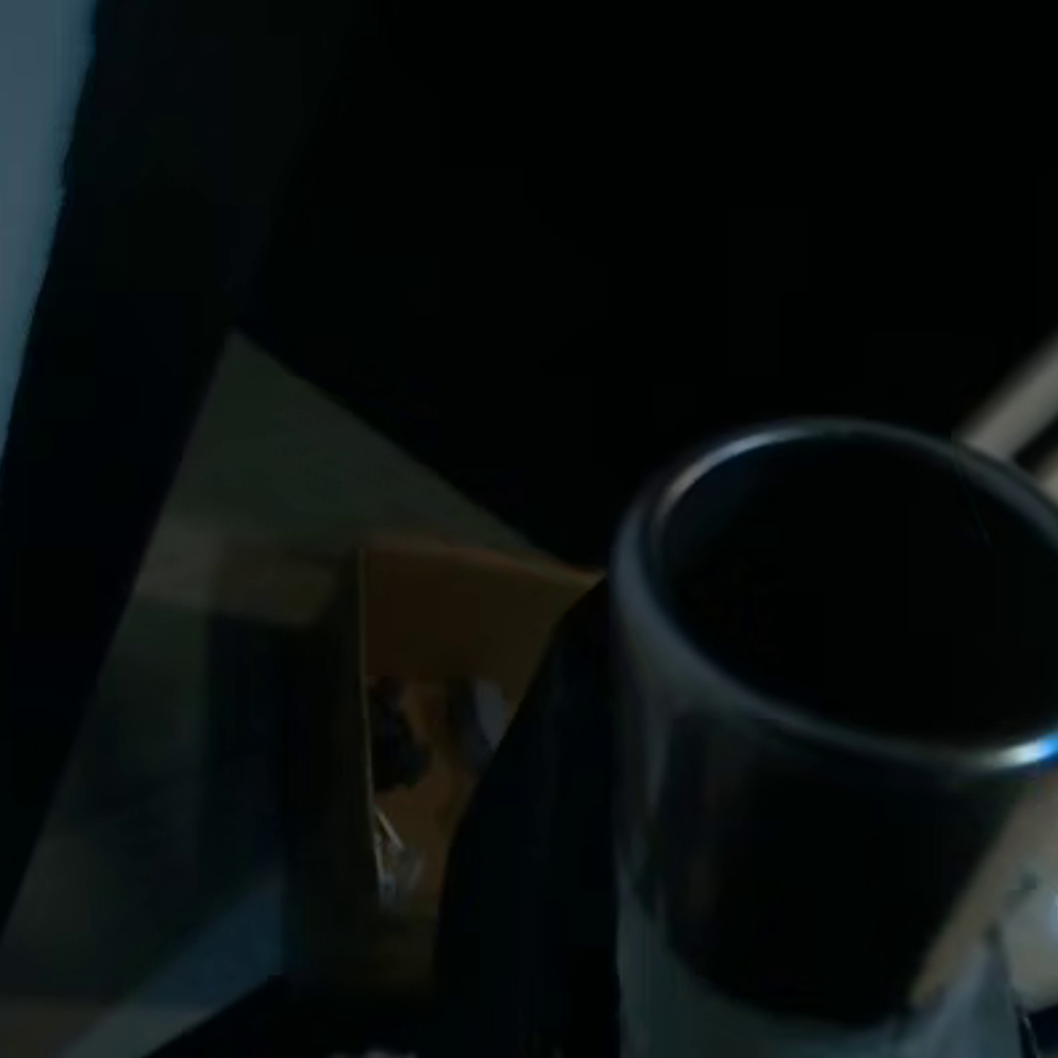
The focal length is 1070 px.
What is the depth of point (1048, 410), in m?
0.927
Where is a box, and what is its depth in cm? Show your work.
Position in the image: (428, 613)
Endpoints: (297, 984), (478, 550)
Apparent size = √((478 - 297)² + (984 - 550)²) = 470 px
Actual size ≈ 33.4 cm
Depth = focal length · actual size / apparent size = 1070 · 33.4 / 470 = 76.0 cm
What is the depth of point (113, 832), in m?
0.750
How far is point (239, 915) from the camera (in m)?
0.759
